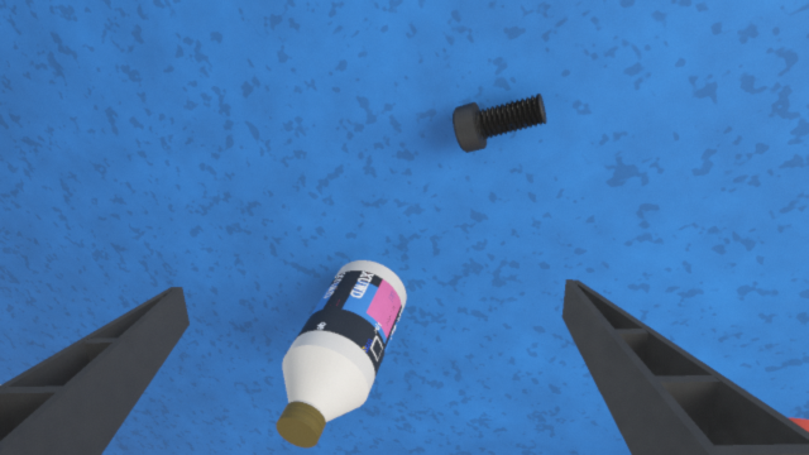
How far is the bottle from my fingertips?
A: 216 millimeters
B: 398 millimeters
A
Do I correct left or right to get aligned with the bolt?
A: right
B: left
A
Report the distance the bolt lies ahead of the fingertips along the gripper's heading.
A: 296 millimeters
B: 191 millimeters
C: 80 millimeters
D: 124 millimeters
B
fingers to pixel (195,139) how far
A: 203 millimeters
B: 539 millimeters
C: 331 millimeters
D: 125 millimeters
C
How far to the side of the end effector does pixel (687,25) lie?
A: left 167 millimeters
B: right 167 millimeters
B
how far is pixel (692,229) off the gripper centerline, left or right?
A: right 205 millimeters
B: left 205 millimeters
A
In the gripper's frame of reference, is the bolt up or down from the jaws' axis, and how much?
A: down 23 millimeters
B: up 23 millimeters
B
